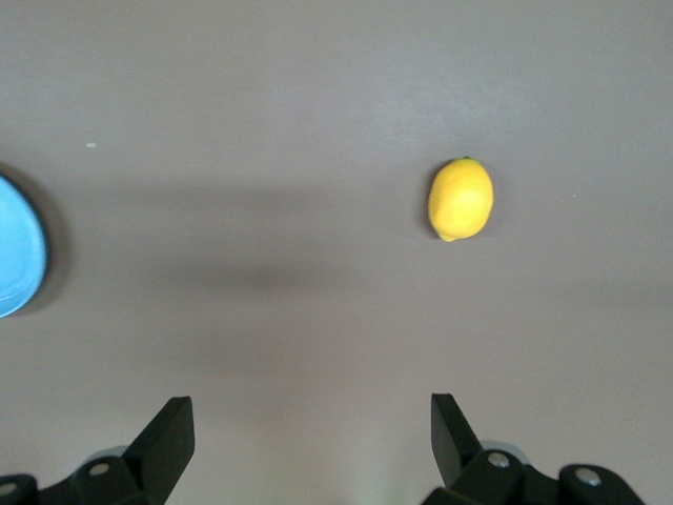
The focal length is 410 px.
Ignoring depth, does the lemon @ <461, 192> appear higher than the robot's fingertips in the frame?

Yes.

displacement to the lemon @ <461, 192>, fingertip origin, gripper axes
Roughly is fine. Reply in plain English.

It's 14 cm right, 9 cm up and 26 cm forward.

